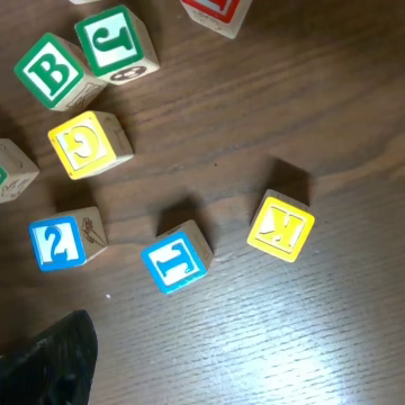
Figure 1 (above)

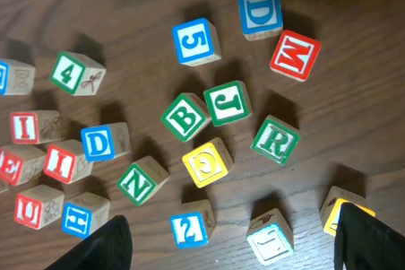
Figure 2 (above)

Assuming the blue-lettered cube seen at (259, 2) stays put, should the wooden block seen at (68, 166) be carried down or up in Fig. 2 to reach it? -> up
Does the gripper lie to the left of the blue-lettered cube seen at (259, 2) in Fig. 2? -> Yes.
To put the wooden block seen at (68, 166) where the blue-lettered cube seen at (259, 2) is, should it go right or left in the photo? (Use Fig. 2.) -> right
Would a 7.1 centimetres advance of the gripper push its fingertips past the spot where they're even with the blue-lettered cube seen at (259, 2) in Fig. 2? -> No.
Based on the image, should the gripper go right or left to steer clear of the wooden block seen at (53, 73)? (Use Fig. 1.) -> right
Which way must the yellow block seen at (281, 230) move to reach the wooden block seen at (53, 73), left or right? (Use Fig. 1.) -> left
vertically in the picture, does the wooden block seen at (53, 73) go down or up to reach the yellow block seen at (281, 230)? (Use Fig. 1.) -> down
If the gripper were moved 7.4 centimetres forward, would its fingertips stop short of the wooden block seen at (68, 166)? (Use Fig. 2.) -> Yes.
